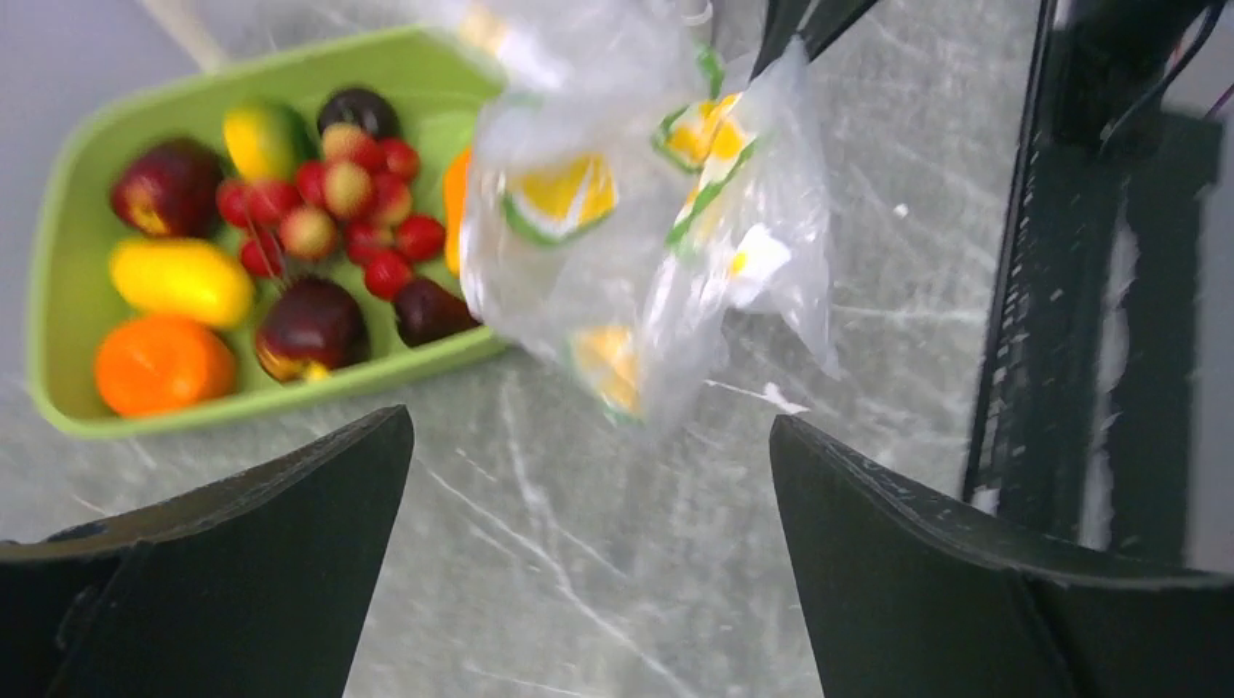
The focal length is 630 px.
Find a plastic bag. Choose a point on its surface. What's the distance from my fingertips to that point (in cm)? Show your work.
Where the fingertips would meet: pixel (589, 426), depth ≈ 14.9 cm
Plastic bag: pixel (649, 204), depth ≈ 23.9 cm
Forward = object depth - fingertip depth = 23.9 - 14.9 = 9.0 cm
Right of the fingertips ≈ 1.9 cm
Down from the fingertips ≈ -7.4 cm
Straight-line distance = √(forward² + right² + down²) = √(9.0² + 1.9² + (-7.4)²) = 11.8 cm
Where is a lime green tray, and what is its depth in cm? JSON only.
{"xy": [396, 61], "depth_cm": 49.6}
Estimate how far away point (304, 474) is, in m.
0.100
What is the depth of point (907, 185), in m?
0.476
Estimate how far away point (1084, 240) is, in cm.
44.2
